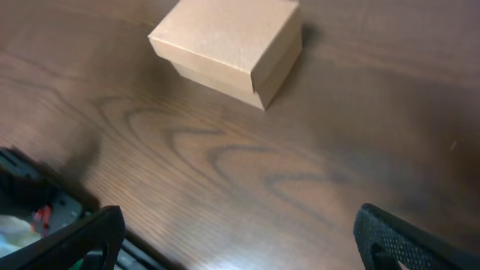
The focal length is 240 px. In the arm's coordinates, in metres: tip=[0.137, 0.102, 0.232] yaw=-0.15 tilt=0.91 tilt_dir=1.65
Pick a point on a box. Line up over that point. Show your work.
Box: at (229, 40)
Going straight down, the gripper lands at: (292, 243)
Error right in the image: about -0.055 m
Error up in the image: about 0.251 m
Image right, in the arm's axes = (cos(yaw), sin(yaw)) = (cos(-0.15), sin(-0.15)) = (0.989, -0.149)
Image up, in the arm's axes = (-sin(yaw), cos(yaw)) = (0.149, 0.989)
Move = error right * image right + error up * image up = -0.055 * (0.989, -0.149) + 0.251 * (0.149, 0.989) = (-0.017, 0.256) m
New position = tip + move = (0.137, 0.102) + (-0.017, 0.256) = (0.120, 0.358) m
Distance to move = sqrt((-0.017)^2 + 0.256^2) = 0.257 m
Lined up before moving (within 0.02 m)? 0.257 >= 0.02, so no
